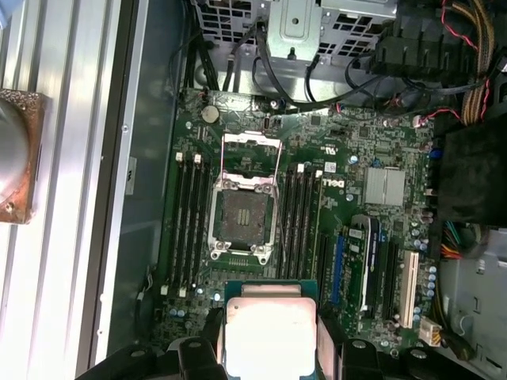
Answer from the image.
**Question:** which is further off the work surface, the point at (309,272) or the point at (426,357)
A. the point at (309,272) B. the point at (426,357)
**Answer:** B

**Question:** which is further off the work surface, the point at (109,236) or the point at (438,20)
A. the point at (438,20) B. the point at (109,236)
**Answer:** B

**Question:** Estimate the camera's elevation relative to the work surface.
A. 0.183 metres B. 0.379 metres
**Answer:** B

